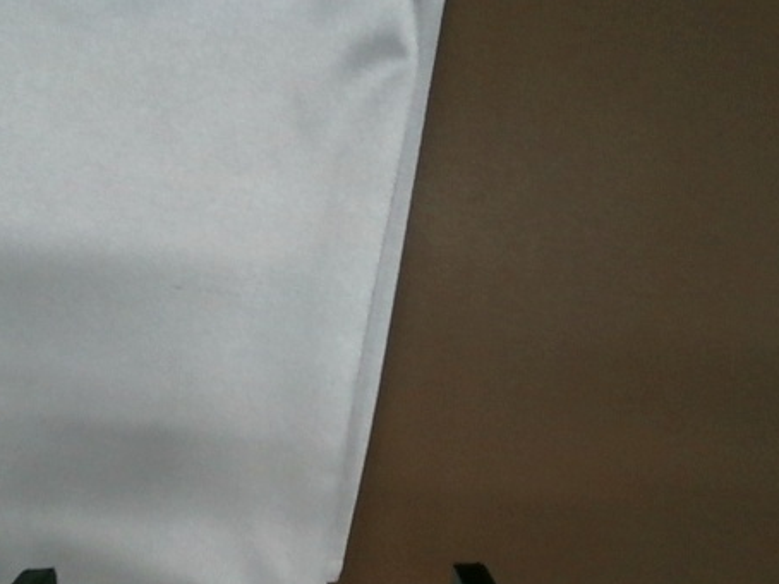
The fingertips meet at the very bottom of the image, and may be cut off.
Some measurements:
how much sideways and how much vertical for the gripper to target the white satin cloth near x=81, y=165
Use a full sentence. Lining up the fingers on the white satin cloth near x=81, y=165 means moving them 7.5 centimeters left and 11.3 centimeters up.
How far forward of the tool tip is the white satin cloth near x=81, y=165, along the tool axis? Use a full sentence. The along-axis distance from the fingertips to the white satin cloth near x=81, y=165 works out to 11.3 centimeters.
